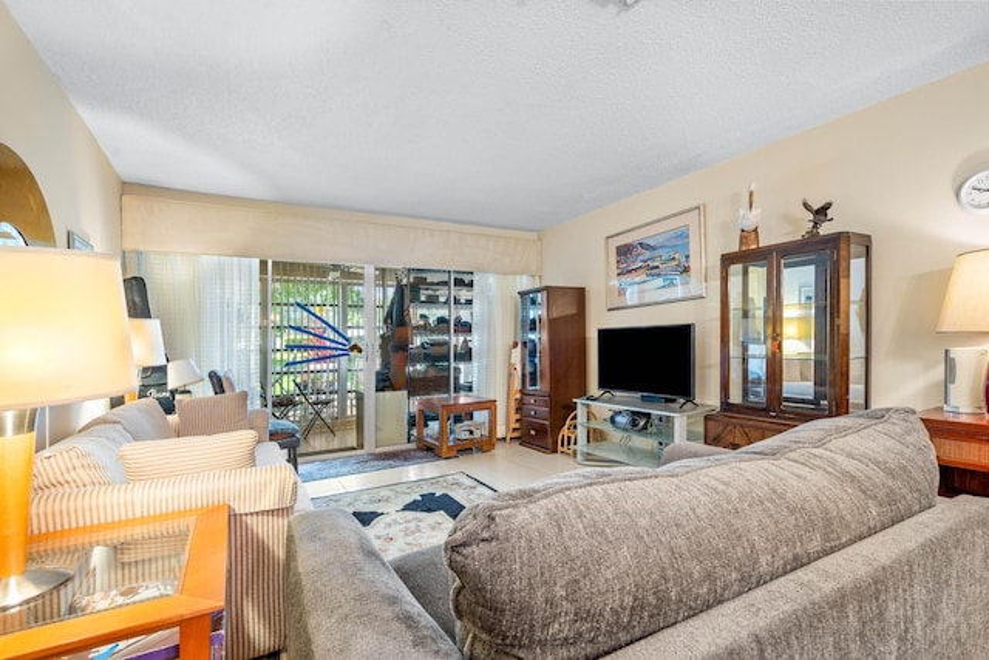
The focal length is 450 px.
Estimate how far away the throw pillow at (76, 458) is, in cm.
132.1
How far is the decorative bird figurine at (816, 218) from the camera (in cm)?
262.5
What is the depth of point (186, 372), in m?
3.193
